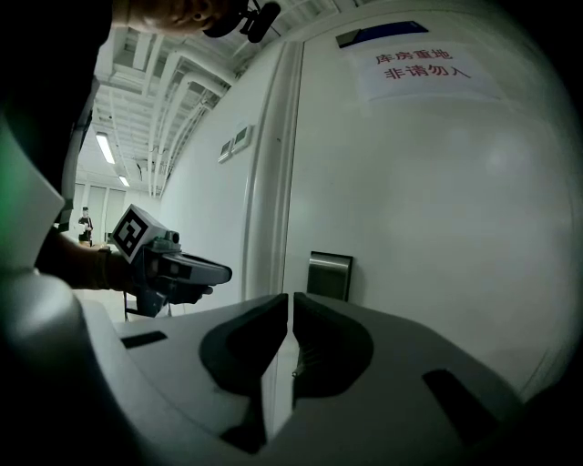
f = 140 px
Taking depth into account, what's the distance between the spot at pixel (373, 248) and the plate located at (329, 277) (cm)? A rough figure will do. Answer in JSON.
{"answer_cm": 8}
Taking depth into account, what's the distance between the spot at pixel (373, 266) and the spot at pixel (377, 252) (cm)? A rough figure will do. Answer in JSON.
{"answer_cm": 2}
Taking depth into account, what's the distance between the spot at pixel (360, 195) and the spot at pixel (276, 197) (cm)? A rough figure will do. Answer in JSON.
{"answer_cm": 17}
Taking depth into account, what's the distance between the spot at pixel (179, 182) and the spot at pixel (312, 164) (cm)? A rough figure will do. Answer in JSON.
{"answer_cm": 142}
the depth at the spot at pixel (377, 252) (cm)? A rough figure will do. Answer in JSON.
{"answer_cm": 17}
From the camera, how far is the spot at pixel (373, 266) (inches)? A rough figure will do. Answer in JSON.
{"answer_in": 7}
